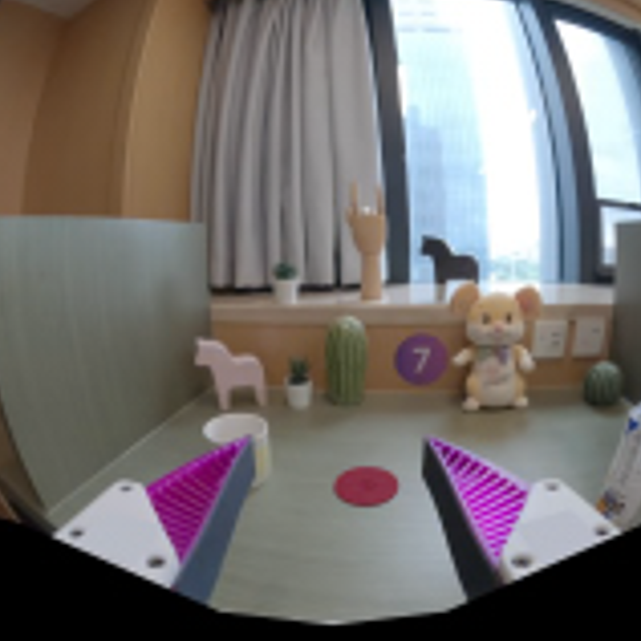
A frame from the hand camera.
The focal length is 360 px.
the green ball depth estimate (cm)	54.5
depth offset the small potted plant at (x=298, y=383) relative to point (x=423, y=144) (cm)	-48.4
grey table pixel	(x=334, y=549)
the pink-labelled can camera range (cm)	Can't see any pink-labelled can.
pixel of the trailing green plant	Not found.
